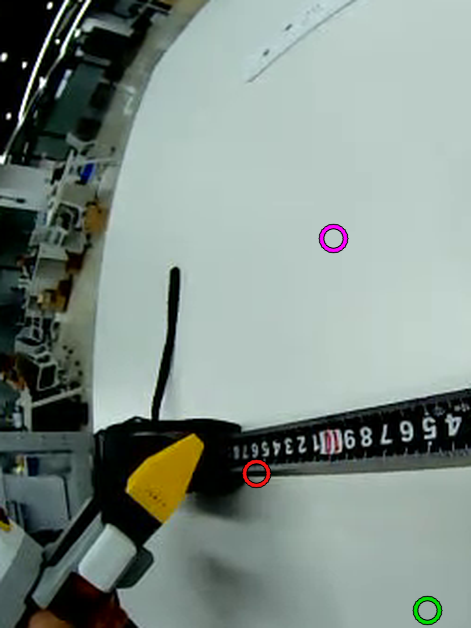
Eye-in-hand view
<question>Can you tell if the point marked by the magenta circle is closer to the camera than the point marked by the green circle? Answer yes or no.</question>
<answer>No.</answer>
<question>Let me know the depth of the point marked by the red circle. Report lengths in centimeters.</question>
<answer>~21.2 centimetres.</answer>
